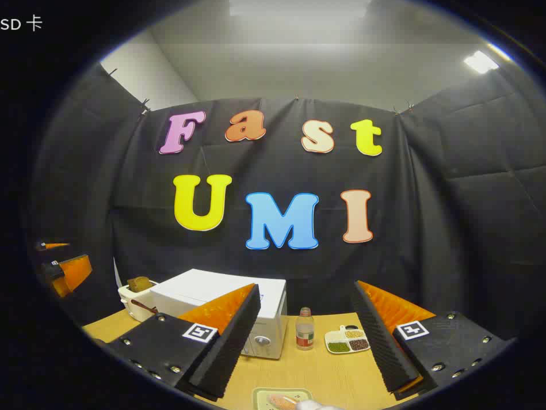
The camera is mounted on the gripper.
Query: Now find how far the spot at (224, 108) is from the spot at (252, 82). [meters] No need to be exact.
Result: 1.32 m.
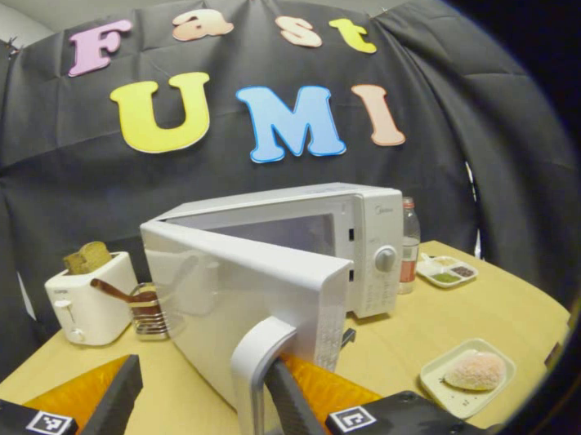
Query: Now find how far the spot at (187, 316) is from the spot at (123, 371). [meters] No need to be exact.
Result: 0.19 m.
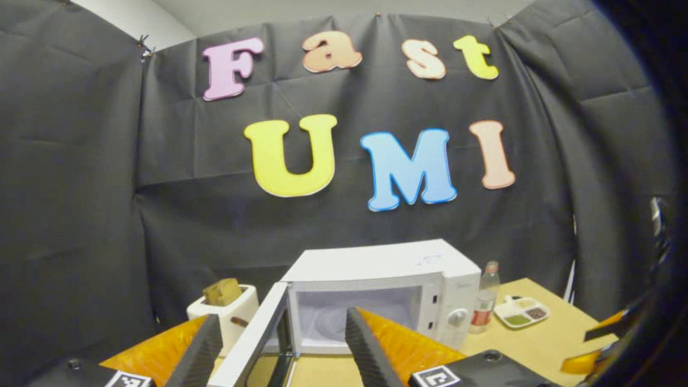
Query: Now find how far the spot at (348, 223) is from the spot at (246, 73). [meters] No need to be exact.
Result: 0.83 m.
